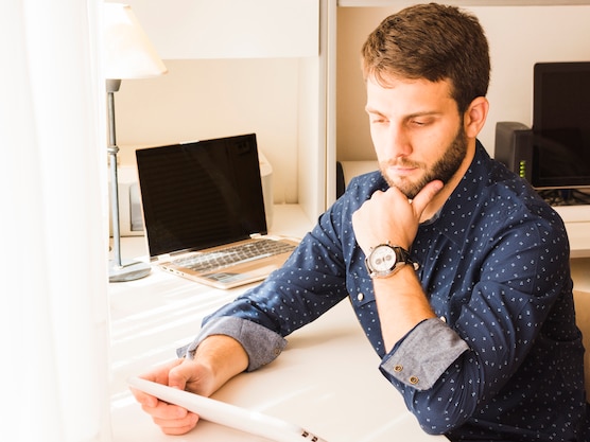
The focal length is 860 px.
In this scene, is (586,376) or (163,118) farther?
(163,118)

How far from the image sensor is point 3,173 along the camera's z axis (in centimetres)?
72

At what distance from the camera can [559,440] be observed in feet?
4.65

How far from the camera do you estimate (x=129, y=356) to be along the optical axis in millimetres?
1567

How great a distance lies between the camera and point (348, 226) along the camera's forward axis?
65.9 inches

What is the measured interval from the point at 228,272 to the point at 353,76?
3.67 ft

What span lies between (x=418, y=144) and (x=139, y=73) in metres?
0.79

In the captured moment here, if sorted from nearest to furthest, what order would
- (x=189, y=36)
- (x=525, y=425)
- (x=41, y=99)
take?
(x=41, y=99)
(x=525, y=425)
(x=189, y=36)

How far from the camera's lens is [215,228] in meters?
2.26

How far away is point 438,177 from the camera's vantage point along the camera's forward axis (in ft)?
4.96

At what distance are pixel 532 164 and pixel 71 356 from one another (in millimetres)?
2172

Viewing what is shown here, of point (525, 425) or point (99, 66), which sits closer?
point (99, 66)

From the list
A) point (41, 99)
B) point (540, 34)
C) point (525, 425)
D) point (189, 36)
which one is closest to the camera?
point (41, 99)

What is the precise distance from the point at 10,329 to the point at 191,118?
2089 millimetres

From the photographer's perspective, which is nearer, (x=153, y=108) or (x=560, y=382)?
(x=560, y=382)

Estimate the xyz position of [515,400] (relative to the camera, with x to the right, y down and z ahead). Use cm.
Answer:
(36, 30, 143)

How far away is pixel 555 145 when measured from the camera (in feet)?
9.21

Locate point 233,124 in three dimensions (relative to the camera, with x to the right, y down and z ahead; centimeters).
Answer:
(-20, -32, 283)

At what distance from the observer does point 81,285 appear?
872 millimetres

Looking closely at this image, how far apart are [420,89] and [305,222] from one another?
3.85 feet

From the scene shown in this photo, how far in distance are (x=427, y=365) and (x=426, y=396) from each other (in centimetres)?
5

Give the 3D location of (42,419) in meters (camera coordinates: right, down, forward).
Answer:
(-0.23, 0.18, 0.78)

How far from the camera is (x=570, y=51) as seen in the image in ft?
9.80
